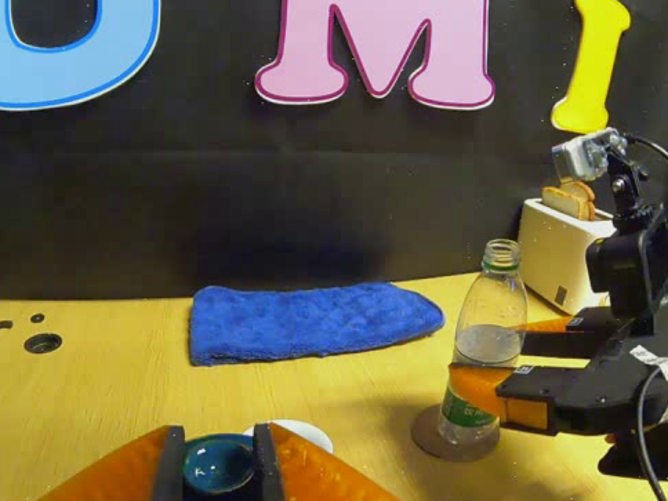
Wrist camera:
camera-to-point <356, 218> distance (millimetres) ... 641
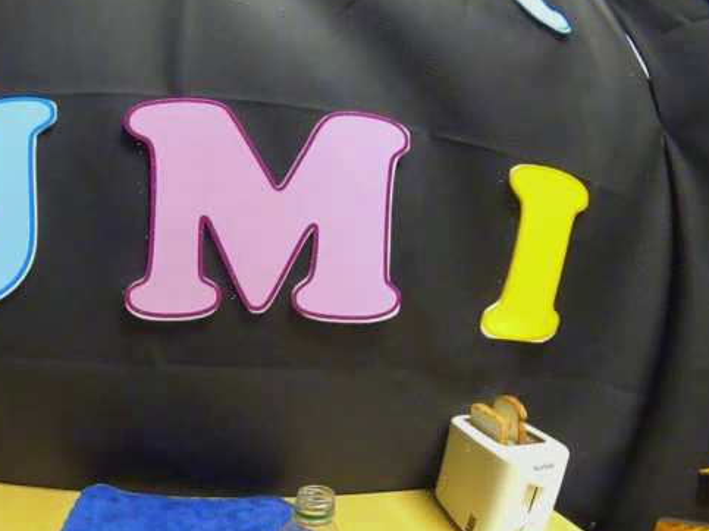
camera-to-point <97, 500> distance (millimetres) ... 499
